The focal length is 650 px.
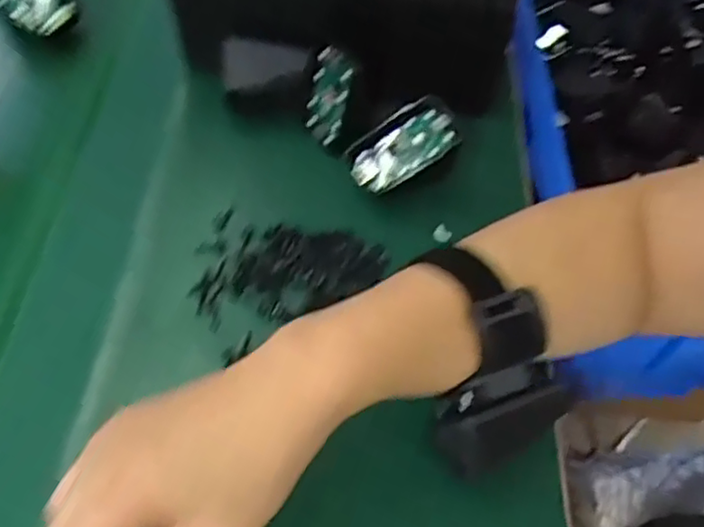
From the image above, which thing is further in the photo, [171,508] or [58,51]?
[58,51]

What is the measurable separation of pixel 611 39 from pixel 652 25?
0.152 feet

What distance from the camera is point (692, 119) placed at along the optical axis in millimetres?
629

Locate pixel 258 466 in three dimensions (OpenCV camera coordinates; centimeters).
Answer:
(-3.3, 7.1, 22.7)

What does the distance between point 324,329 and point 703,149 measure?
54.1cm

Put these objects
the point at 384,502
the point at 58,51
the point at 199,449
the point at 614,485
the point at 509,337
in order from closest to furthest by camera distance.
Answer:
1. the point at 199,449
2. the point at 509,337
3. the point at 384,502
4. the point at 614,485
5. the point at 58,51

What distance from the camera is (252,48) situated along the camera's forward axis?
43.9cm

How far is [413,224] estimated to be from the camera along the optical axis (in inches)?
16.24

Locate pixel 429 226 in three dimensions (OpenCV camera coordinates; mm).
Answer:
(49, -23, 412)

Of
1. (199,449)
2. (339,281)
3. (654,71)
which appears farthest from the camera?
(654,71)

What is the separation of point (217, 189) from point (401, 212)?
119mm

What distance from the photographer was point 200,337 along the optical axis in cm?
36.1

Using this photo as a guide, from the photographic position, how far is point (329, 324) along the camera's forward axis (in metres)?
0.256

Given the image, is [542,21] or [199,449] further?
[542,21]

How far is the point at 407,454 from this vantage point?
319 millimetres

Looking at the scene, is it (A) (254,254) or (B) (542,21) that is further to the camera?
(B) (542,21)

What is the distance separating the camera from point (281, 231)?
39.5 cm

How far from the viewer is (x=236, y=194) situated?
1.353 ft

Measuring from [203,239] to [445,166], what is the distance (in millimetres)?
164

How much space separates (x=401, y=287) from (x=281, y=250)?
13.5cm

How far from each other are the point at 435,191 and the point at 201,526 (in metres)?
0.261

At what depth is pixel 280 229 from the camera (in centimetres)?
39.5

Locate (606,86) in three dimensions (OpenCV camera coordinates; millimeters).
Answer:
(267, -186, 678)
